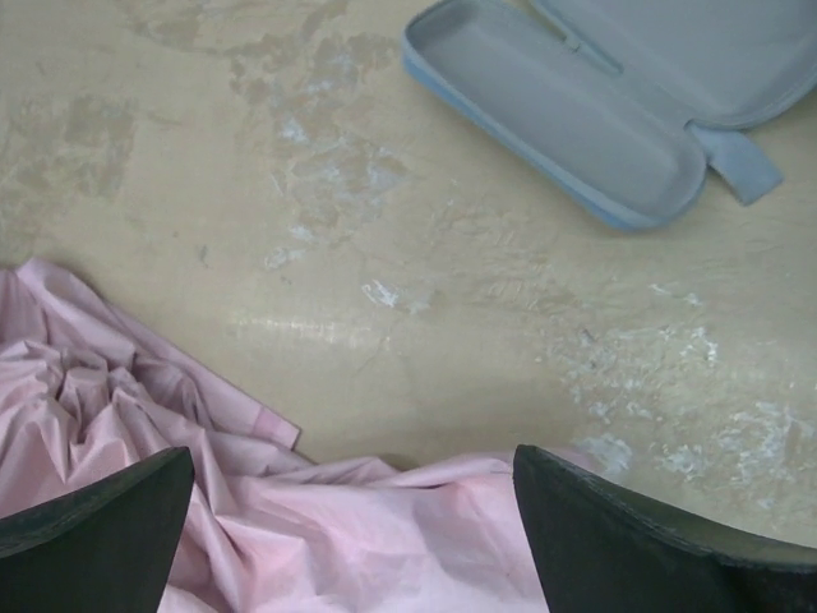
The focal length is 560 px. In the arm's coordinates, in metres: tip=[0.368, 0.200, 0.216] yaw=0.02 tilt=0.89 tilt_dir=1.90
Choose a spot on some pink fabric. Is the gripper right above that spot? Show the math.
Pink fabric: pixel (33, 390)
Going straight down, the gripper lands at: (469, 404)
Error right in the picture ≈ -0.257 m
Error up in the picture ≈ 0.011 m
Picture right, in the arm's axes = (cos(yaw), sin(yaw)) = (cos(0.02), sin(0.02)) = (1.000, 0.020)
Picture up, in the arm's axes = (-sin(yaw), cos(yaw)) = (-0.020, 1.000)
Move = error right · picture right + error up · picture up = -0.257 · (1.000, 0.020) + 0.011 · (-0.020, 1.000) = (-0.257, 0.006) m
Target = tip + move = (0.368, 0.200) + (-0.257, 0.006) = (0.111, 0.206) m
Distance to move = √((-0.257)² + 0.006²) = 0.257 m
Lined up (within 0.02 m)? 0.257 ≥ 0.02, so no
